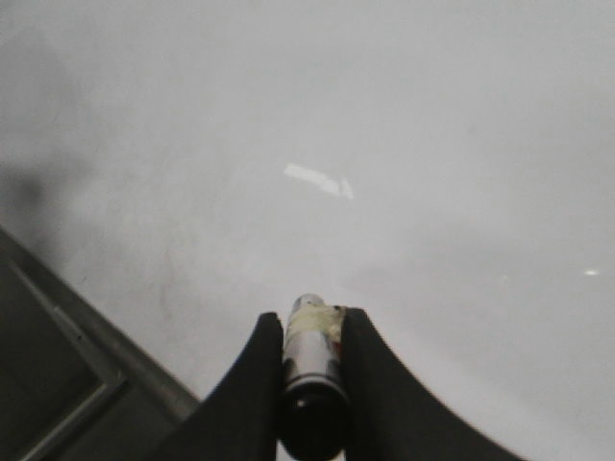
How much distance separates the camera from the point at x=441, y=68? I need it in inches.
The point at x=441, y=68 sits about 8.9 inches away.

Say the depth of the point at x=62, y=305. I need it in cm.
It's about 41.0 centimeters away.

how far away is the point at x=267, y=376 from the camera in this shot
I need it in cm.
8.3 centimeters, roughly.

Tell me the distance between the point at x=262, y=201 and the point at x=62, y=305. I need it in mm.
That's roughly 237 millimeters.

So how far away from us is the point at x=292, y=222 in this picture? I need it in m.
Around 0.276 meters.

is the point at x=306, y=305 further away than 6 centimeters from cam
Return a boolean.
true

